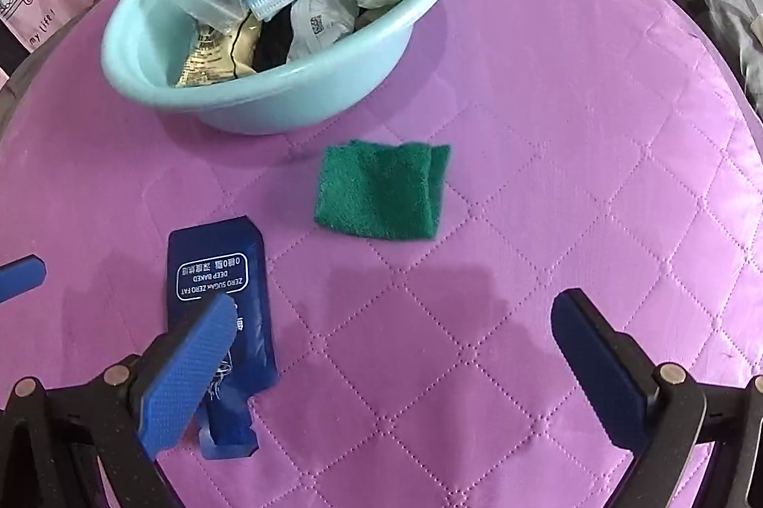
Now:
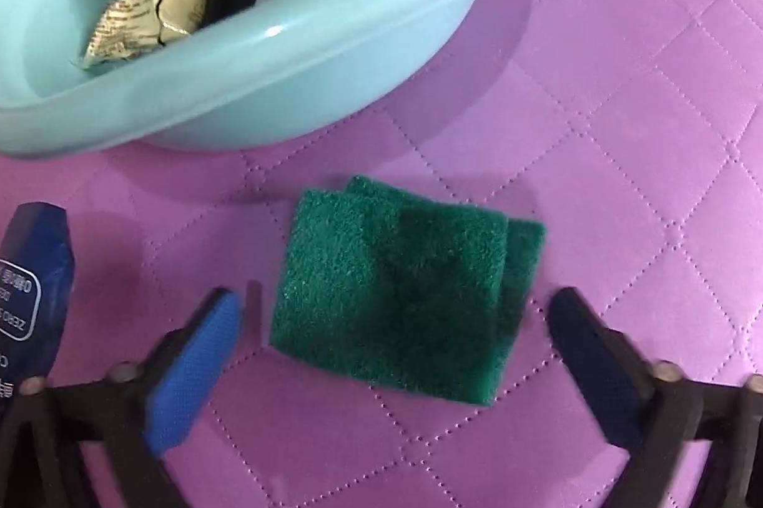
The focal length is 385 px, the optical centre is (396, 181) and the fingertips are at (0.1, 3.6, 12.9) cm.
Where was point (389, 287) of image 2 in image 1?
[374, 185]
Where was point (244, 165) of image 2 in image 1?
[287, 142]
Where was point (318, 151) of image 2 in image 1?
[329, 132]
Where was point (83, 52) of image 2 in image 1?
[170, 83]
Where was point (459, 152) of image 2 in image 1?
[408, 124]
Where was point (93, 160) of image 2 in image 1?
[177, 154]
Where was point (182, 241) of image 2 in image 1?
[251, 189]
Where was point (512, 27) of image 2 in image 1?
[435, 56]
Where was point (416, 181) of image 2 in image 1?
[385, 138]
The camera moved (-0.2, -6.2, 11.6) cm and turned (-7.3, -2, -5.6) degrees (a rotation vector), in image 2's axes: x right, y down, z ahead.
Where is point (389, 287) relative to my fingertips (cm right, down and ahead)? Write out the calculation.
Match in image 1: (374, 185)
Lens distortion: small
Without the rotation = (374, 185) rotated by (7.3, 2, 5.6) degrees = (389, 134)
Disparity in y = 134 − 287 = -153 px
Pixels from centre = 134 − 181 = -47 px
Depth = (focal length × move down − pixels from centre × move ahead) / disparity = (385 × (-6.2) − (-47) × 11.6) / (-153) = (-2387 − (-545.2)) / (-153) = -1841.8 / (-153) = 12.0 cm
Right of the camera = (x − centre x) × depth / focal length = (389 − 396) × 12.0 / 385 = -0.2 cm
Down from the camera = (y − centre y) × depth / focal length = (287 − 181) × 12.0 / 385 = 3.3 cm
From the fingertips = (right, down, depth) − fingertips = (-0.2, 3.3, 12.0) − (0.1, 3.6, 12.9) = (-0.3, -0.3, -0.9) cm
Is that point where the fingertips would close? yes
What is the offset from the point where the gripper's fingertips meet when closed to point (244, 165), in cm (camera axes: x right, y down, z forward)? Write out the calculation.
Match in image 1: (287, 142)
Lens distortion: small
Without the rotation = (287, 142) rotated by (7.3, 2, 5.6) degrees = (306, 82)
Disparity in y = 82 − 165 = -83 px
Pixels from centre = 82 − 181 = -99 px
Depth = (focal length × move down − pixels from centre × move ahead) / disparity = (385 × (-6.2) − (-99) × 11.6) / (-83) = (-2387 − (-1148.4)) / (-83) = -1238.6 / (-83) = 14.9 cm
Right of the camera ≈ -6.3 cm
Down from the camera ≈ -0.7 cm
From the fingertips = (right, down, depth) − fingertips = (-6.3, -0.7, 14.9) − (0.1, 3.6, 12.9) = (-6.4, -4.3, 2.0) cm
Is that point where the fingertips would close? no
